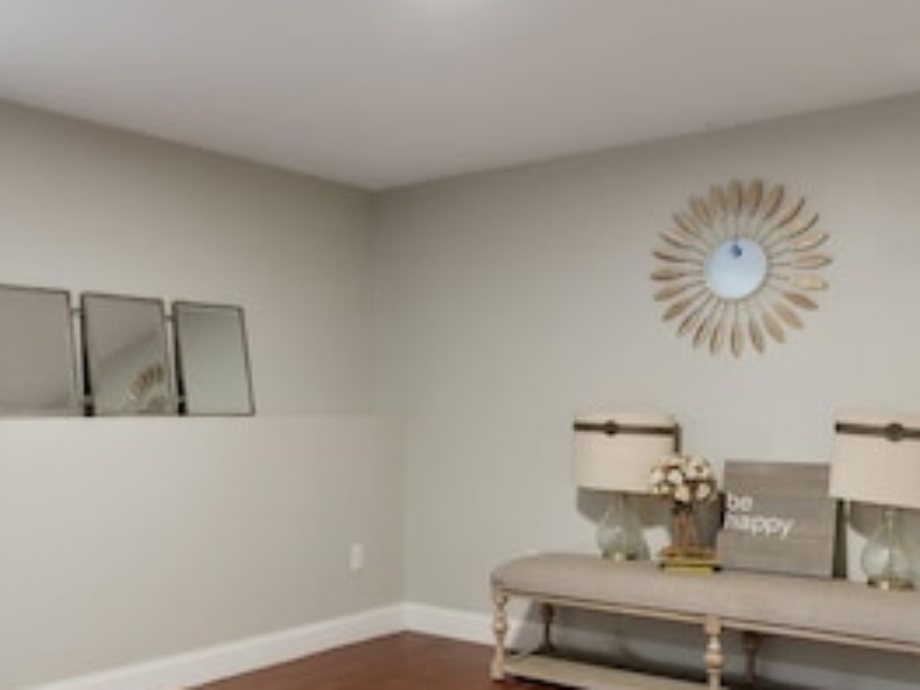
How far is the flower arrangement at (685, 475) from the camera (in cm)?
421.1
